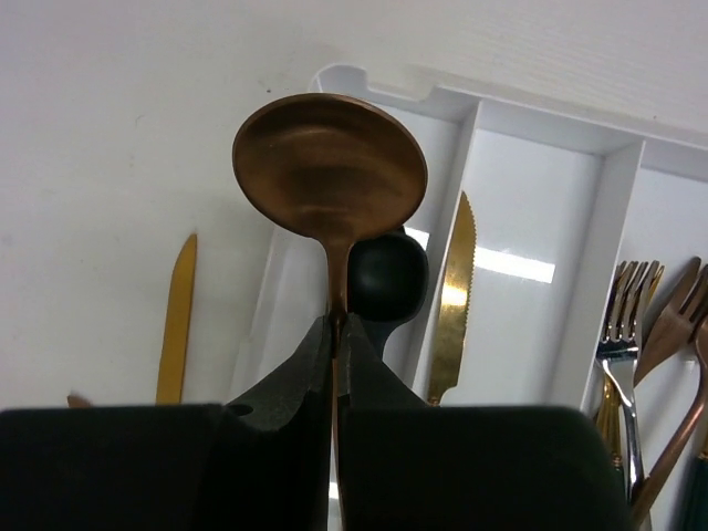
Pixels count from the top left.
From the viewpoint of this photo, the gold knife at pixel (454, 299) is 9 inches away.
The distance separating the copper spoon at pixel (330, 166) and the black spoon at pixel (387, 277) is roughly 4 inches.
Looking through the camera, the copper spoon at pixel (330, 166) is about 5 inches away.
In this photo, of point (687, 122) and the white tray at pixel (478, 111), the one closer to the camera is the white tray at pixel (478, 111).
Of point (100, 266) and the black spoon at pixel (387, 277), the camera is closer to the black spoon at pixel (387, 277).
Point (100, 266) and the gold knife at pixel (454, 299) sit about 8 inches from each other.
